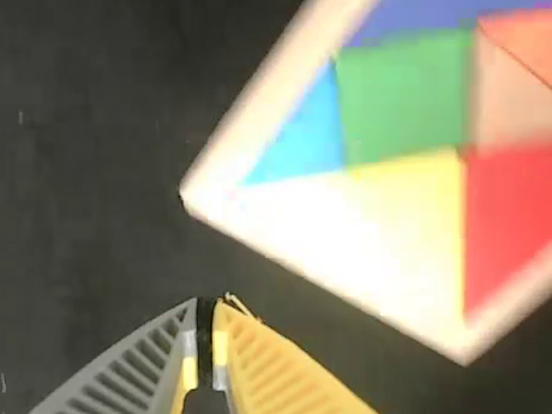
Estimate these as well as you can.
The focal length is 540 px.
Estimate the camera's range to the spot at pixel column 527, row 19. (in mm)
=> About 152 mm from the camera.
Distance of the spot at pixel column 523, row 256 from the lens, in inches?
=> The camera is 7.5 in from the spot at pixel column 523, row 256.
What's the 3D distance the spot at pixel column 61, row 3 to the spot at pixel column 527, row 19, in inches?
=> approx 4.8 in
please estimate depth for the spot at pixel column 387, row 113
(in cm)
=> 16.1 cm or so.
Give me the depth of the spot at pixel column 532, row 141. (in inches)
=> Roughly 6.7 in.
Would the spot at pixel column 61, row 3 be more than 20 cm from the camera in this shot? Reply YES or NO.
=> NO
